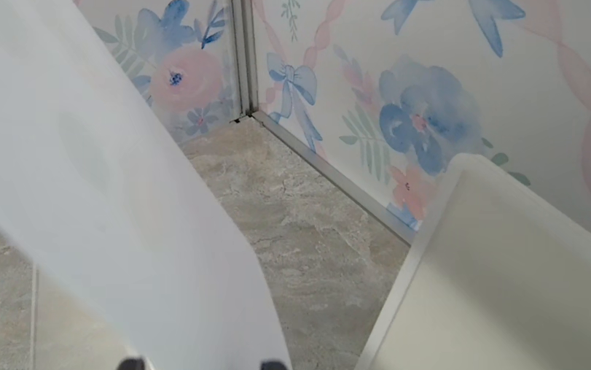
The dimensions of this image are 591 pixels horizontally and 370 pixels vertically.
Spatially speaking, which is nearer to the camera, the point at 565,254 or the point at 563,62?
the point at 565,254

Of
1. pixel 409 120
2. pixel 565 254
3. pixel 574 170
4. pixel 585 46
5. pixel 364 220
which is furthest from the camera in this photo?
pixel 364 220

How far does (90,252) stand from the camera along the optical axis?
0.079 metres

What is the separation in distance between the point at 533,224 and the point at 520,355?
69mm

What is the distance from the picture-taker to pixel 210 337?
0.105m

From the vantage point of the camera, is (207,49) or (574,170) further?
(207,49)

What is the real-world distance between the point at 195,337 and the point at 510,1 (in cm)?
48.4

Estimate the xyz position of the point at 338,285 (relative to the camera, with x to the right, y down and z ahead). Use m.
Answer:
(0.045, 0.108, 0.630)

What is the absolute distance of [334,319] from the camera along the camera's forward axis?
0.595 metres

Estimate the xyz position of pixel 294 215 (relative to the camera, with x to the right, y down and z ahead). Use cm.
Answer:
(-0.8, 3.6, 72.0)

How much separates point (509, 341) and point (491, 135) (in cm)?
29.6

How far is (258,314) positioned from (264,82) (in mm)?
798

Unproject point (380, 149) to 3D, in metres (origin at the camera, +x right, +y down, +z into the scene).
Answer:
(0.112, -0.051, 0.714)

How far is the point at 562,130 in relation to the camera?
0.501 meters

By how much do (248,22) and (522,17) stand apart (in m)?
0.491

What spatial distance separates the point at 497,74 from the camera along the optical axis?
52.8cm

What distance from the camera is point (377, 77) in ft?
2.180

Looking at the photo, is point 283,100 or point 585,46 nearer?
point 585,46

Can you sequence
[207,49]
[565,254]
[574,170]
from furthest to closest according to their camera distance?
[207,49] > [574,170] > [565,254]

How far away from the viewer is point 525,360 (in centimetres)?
30.9

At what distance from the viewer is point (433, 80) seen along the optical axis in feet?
1.942

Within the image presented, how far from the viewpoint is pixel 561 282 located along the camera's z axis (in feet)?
0.947

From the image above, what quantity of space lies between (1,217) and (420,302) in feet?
1.095
